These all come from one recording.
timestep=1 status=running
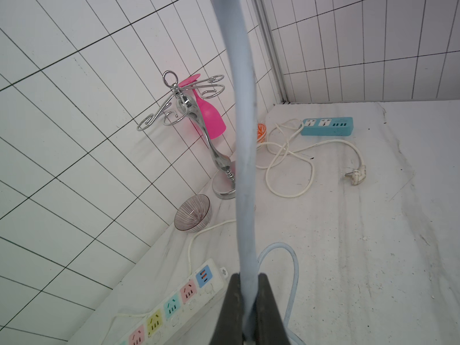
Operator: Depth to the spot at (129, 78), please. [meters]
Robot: 0.506m
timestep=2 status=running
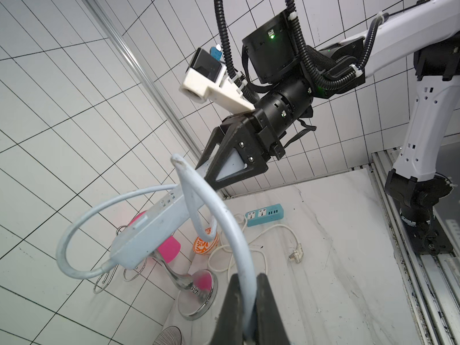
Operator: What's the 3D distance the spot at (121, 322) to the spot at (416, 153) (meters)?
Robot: 0.848m
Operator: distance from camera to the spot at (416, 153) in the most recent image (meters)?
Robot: 0.369m
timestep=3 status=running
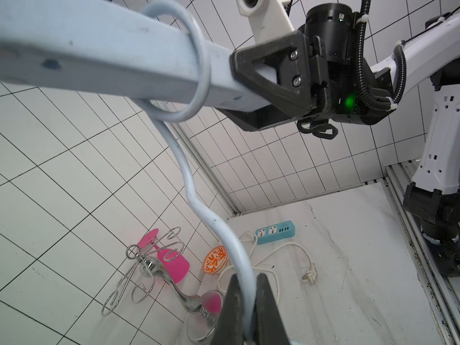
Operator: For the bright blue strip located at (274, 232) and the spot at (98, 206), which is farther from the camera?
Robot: the bright blue strip located at (274, 232)
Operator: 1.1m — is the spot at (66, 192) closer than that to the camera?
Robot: yes
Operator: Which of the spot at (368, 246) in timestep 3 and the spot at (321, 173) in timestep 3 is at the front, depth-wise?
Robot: the spot at (368, 246) in timestep 3
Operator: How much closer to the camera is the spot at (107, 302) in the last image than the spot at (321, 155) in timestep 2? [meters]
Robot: 0.209m
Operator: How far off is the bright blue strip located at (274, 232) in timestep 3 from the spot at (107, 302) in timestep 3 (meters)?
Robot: 0.522m
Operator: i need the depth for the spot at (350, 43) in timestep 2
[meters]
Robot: 0.257m
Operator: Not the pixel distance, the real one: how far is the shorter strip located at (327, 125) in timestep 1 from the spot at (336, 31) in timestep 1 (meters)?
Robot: 0.287m
